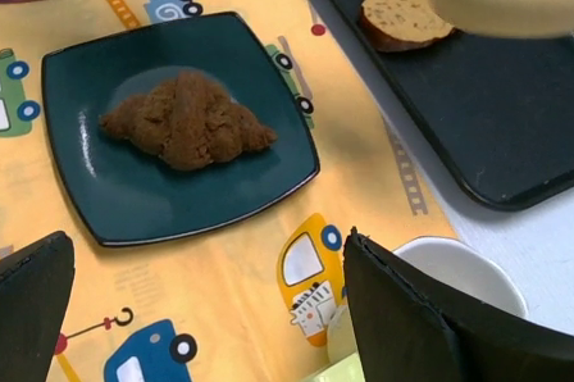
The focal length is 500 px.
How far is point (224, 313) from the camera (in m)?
0.34
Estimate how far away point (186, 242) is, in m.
0.35
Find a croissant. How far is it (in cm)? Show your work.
Pixel: (187, 122)
Opposite edges: (169, 165), (213, 80)
Size in the image = √((213 − 169)² + (165 − 80)²) = 96 px
Real size ≈ 6.7 cm
Distance from the camera = focal length × real size / size in the image = 500 × 6.7 / 96 = 34.9 cm
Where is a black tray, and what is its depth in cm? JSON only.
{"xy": [537, 144], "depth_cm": 42.0}
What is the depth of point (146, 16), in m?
0.45
